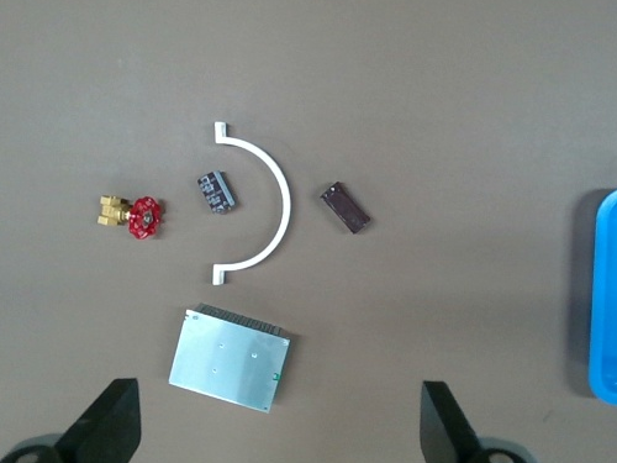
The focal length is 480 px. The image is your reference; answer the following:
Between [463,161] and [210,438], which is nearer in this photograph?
[463,161]

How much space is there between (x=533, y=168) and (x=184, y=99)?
435 mm

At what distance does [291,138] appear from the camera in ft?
1.92

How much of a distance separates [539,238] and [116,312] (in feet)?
1.78

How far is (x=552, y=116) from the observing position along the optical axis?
570 mm

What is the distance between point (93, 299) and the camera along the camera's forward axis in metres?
0.62

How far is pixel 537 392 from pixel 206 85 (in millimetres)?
567

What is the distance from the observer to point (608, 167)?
22.59 inches

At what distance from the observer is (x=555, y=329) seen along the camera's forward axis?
23.54 inches

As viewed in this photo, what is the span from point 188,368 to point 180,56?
0.38 metres

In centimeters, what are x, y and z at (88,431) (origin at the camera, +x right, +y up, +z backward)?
(-5.5, -5.0, -12.0)

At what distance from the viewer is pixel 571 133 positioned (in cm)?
57.2

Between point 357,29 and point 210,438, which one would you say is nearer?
point 357,29

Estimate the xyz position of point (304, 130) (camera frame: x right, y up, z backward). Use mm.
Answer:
(-5, 124, -584)

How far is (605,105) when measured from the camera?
0.57m

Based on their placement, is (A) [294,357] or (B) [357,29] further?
(A) [294,357]

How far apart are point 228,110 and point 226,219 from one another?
13.4 centimetres

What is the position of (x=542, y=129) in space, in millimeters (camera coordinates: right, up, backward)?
(282, 124, -572)

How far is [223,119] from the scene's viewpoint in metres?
0.59

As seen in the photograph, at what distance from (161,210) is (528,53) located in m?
0.49

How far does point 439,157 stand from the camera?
0.58 metres
